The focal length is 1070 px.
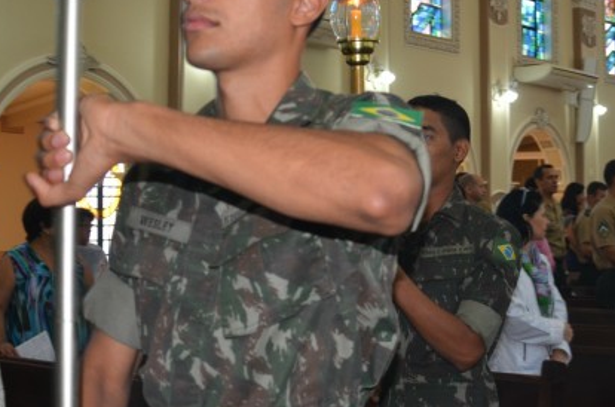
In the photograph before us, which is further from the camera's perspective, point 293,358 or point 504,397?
point 504,397

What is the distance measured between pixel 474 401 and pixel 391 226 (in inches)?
71.0

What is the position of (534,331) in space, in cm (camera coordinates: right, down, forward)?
(90, 51, 424)

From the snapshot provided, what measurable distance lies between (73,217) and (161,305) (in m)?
0.29

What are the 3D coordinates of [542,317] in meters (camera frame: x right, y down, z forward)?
(0.94, 0.45, 4.28)

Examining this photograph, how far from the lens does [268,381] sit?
132 cm

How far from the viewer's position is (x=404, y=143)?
48.6 inches

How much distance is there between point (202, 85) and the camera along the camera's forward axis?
31.7ft

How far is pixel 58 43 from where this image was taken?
3.82ft

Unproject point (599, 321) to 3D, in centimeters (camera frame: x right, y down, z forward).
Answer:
(178, 72, 650)

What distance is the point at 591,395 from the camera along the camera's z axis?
16.7ft

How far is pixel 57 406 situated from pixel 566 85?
13.1 metres

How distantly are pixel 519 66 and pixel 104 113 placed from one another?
12307mm

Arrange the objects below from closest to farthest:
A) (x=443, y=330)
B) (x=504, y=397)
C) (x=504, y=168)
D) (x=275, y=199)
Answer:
1. (x=275, y=199)
2. (x=443, y=330)
3. (x=504, y=397)
4. (x=504, y=168)

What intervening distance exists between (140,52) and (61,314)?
833 centimetres

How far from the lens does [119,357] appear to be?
150 cm

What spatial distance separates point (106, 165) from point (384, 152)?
0.99ft

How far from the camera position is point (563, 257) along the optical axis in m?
9.42

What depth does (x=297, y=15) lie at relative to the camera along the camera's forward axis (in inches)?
56.7

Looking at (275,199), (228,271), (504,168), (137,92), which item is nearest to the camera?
(275,199)

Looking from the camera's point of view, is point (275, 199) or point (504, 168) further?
point (504, 168)

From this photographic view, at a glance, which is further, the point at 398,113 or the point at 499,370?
the point at 499,370

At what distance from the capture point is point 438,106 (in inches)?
119
